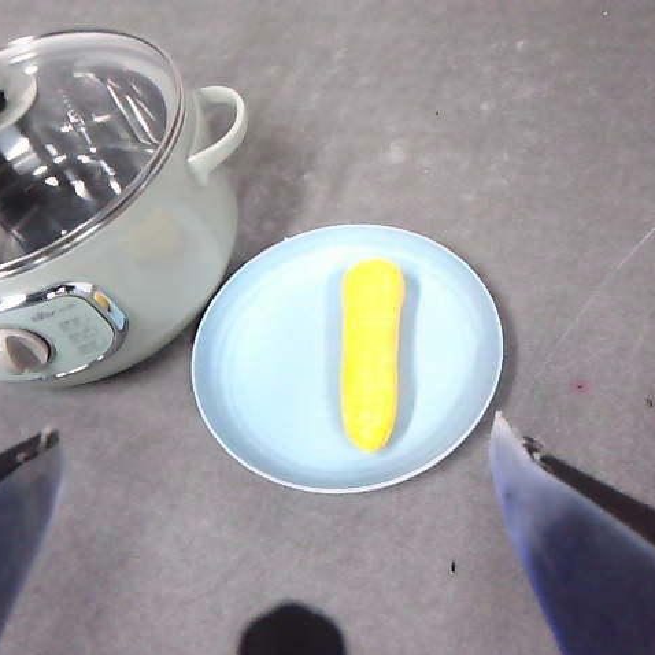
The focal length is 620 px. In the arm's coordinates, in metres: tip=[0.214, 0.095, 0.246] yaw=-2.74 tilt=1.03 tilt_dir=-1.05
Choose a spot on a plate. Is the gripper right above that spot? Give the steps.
Plate: pixel (258, 370)
Where the gripper would land: (366, 652)
Error right in the image ≈ -0.060 m
Error up in the image ≈ 0.172 m
Image right, in the arm's axes = (cos(yaw), sin(yaw)) = (cos(-2.74), sin(-2.74)) = (-0.920, -0.391)
Image up, in the arm's axes = (-sin(yaw), cos(yaw)) = (0.391, -0.920)
Move = error right · image right + error up · image up = -0.060 · (-0.920, -0.391) + 0.172 · (0.391, -0.920) = (0.122, -0.135) m
Goal = tip + move = (0.214, 0.095) + (0.122, -0.135) = (0.336, -0.040) m
Distance to move = √(0.122² + (-0.135)²) = 0.182 m
Lined up (within 0.02 m)? 0.182 ≥ 0.02, so no
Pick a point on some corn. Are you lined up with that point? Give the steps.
Corn: pixel (372, 354)
Where the gripper would land: (366, 652)
Error right in the image ≈ 0.018 m
Error up in the image ≈ 0.154 m
Image right, in the arm's axes = (cos(yaw), sin(yaw)) = (cos(-2.74), sin(-2.74)) = (-0.920, -0.391)
Image up, in the arm's axes = (-sin(yaw), cos(yaw)) = (0.391, -0.920)
Move = error right · image right + error up · image up = 0.018 · (-0.920, -0.391) + 0.154 · (0.391, -0.920) = (0.044, -0.149) m
Goal = tip + move = (0.214, 0.095) + (0.044, -0.149) = (0.258, -0.054) m
Distance to move = √(0.044² + (-0.149)²) = 0.155 m
Lined up (within 0.02 m)? 0.155 ≥ 0.02, so no
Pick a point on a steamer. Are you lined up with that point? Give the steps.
Steamer: pixel (148, 233)
Where the gripper would land: (366, 652)
Error right in the image ≈ -0.106 m
Error up in the image ≈ 0.209 m
Image right, in the arm's axes = (cos(yaw), sin(yaw)) = (cos(-2.74), sin(-2.74)) = (-0.920, -0.391)
Image up, in the arm's axes = (-sin(yaw), cos(yaw)) = (0.391, -0.920)
Move = error right · image right + error up · image up = -0.106 · (-0.920, -0.391) + 0.209 · (0.391, -0.920) = (0.179, -0.151) m
Goal = tip + move = (0.214, 0.095) + (0.179, -0.151) = (0.393, -0.056) m
Distance to move = √(0.179² + (-0.151)²) = 0.234 m
Lined up (within 0.02 m)? 0.234 ≥ 0.02, so no
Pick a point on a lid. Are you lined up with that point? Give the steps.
Lid: pixel (11, 151)
Where the gripper would land: (366, 652)
Error right in the image ≈ -0.243 m
Error up in the image ≈ 0.340 m
Image right, in the arm's axes = (cos(yaw), sin(yaw)) = (cos(-2.74), sin(-2.74)) = (-0.920, -0.391)
Image up, in the arm's axes = (-sin(yaw), cos(yaw)) = (0.391, -0.920)
Move = error right · image right + error up · image up = -0.243 · (-0.920, -0.391) + 0.340 · (0.391, -0.920) = (0.357, -0.218) m
Goal = tip + move = (0.214, 0.095) + (0.357, -0.218) = (0.571, -0.123) m
Distance to move = √(0.357² + (-0.218)²) = 0.418 m
Lined up (within 0.02 m)? 0.418 ≥ 0.02, so no
